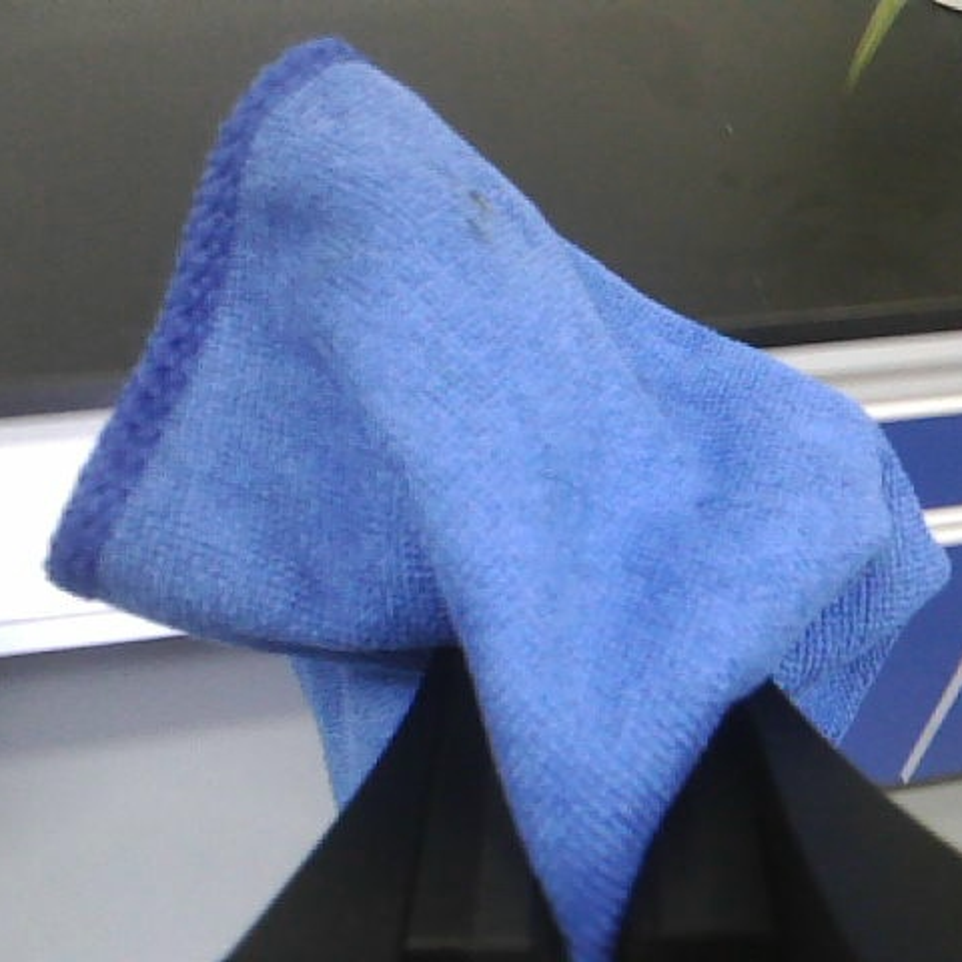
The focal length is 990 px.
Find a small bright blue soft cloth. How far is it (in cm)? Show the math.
Location: (528, 482)
Endpoints: (164, 302), (734, 701)
Size in pixels = √((734 − 164)² + (701 − 302)²) = 696 px
True size ≈ 7.4 cm
Depth = focal length × true size ÷ size in pixels = 990 × 7.4 ÷ 696 = 10.5 cm
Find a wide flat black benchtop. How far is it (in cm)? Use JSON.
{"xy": [610, 181], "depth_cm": 65.6}
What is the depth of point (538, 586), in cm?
9.5
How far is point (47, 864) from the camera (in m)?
1.120
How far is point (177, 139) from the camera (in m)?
0.671
